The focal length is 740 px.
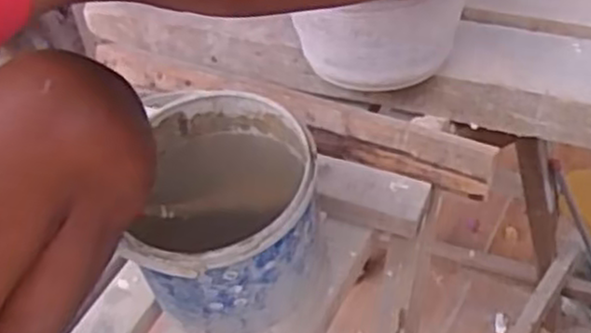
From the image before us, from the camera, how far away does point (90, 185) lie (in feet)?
1.554

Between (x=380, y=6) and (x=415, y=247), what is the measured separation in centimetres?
28.2

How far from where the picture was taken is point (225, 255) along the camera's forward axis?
583 millimetres

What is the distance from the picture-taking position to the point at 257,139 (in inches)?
28.17

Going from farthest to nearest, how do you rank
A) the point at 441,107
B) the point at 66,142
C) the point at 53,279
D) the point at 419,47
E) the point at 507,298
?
the point at 507,298
the point at 441,107
the point at 419,47
the point at 53,279
the point at 66,142

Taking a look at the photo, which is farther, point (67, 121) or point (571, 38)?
point (571, 38)

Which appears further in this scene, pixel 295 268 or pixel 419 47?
pixel 419 47

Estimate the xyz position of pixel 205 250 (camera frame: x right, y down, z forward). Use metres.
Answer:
(-0.069, 0.065, 0.583)

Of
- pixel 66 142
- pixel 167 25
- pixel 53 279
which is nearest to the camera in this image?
pixel 66 142

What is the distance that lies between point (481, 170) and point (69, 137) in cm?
43.3

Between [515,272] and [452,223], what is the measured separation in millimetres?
343

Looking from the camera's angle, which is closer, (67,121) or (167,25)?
(67,121)

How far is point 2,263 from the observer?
448 mm

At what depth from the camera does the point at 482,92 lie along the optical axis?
77.5 cm

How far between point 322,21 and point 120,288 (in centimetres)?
33.9

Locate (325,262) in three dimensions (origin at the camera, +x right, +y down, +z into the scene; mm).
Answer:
(31, 99, 768)

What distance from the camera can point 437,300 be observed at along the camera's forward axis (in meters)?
2.057

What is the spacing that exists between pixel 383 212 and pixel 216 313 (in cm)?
20.5

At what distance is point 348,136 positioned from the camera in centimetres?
78.5

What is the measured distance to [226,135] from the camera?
0.720 m

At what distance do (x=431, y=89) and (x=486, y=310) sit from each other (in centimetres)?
136.7

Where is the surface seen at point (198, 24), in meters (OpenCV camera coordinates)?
(-0.114, -0.167, 0.880)

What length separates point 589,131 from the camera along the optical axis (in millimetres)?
749
